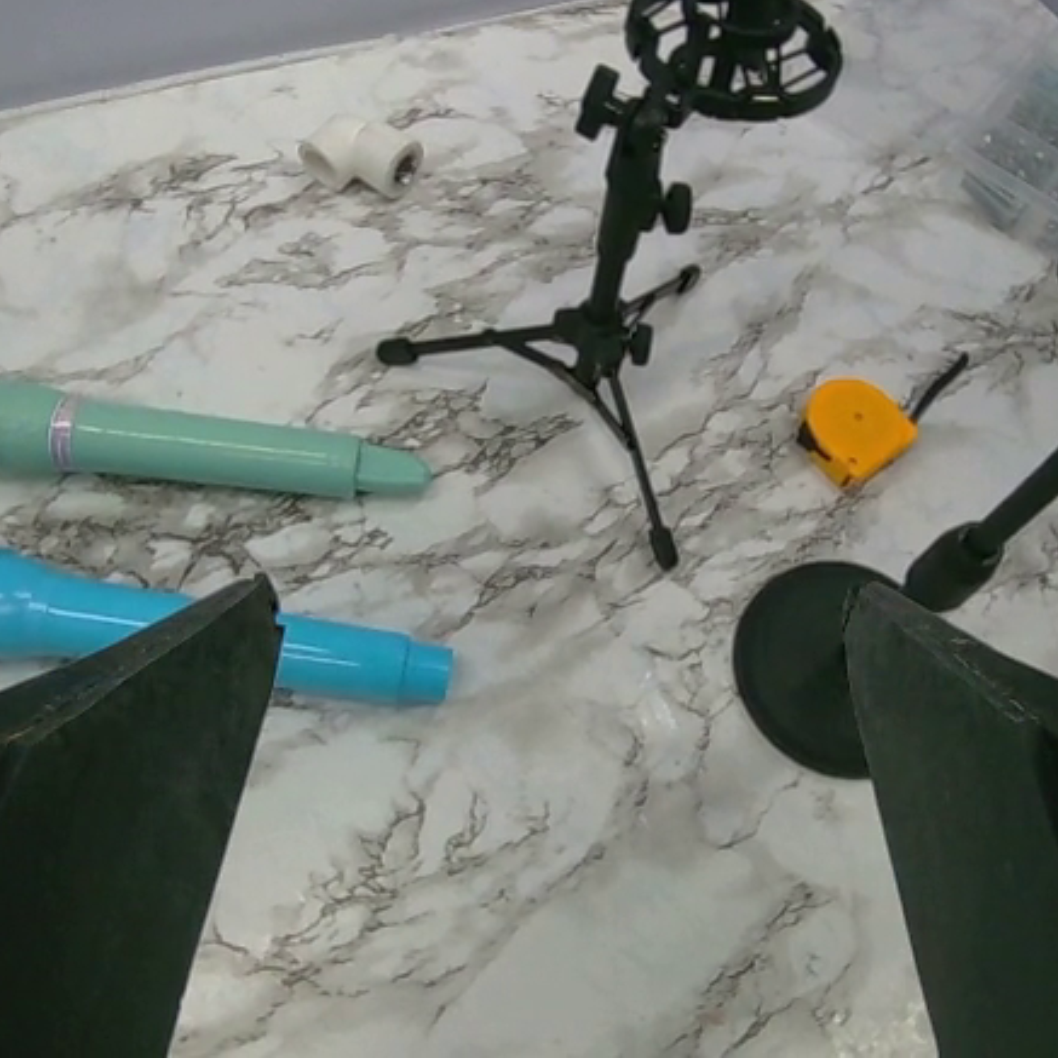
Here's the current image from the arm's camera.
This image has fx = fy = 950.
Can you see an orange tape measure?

Yes.

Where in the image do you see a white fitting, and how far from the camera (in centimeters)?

(359, 153), 55.7 cm

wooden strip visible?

No.

